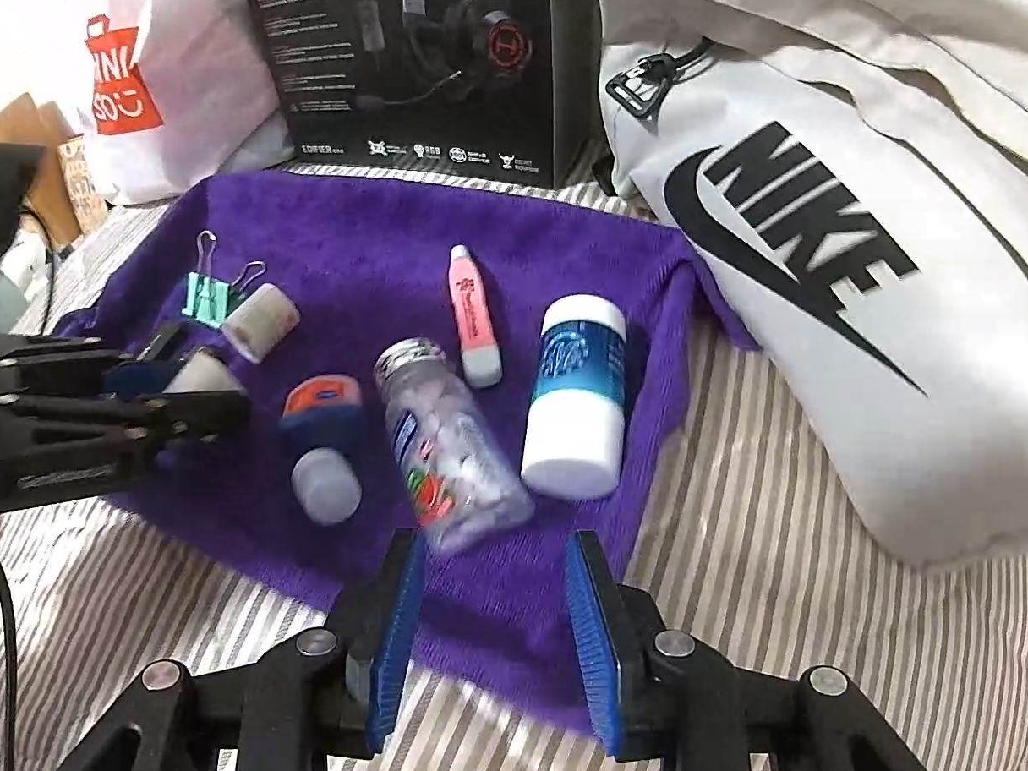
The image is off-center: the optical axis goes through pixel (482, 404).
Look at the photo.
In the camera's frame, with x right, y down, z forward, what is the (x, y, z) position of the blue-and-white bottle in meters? (0.027, -0.006, 0.181)
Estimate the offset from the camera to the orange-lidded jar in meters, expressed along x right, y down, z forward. (-0.069, 0.003, 0.197)
